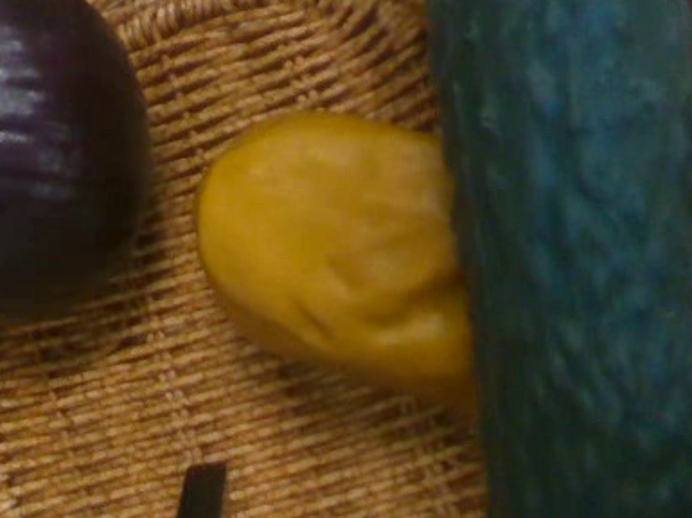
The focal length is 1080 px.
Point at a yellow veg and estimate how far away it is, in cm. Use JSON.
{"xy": [328, 259], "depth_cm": 20.7}
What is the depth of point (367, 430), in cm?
26.0
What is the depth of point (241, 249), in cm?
21.3
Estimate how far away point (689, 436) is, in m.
0.168
